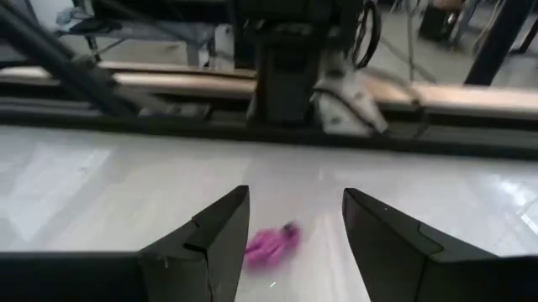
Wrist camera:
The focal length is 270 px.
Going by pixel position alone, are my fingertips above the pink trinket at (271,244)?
yes

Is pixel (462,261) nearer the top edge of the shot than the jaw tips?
no

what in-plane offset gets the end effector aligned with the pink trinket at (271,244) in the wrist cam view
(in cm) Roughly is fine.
left: 1, down: 5

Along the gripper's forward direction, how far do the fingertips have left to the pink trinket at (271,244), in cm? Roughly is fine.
3

